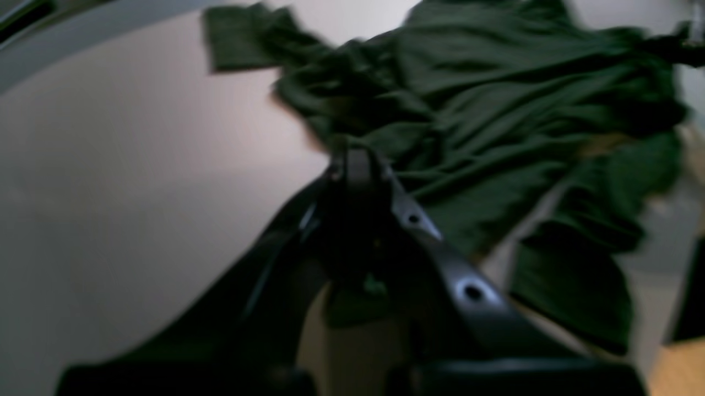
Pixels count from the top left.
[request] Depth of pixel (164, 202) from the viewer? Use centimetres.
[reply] 24
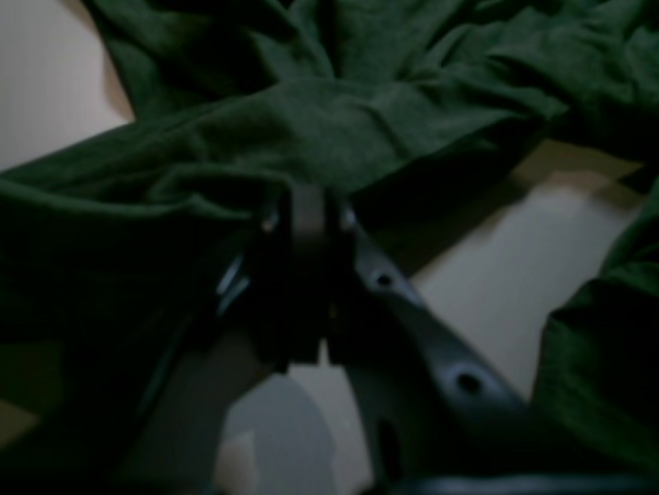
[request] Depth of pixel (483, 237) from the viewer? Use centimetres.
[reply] 21
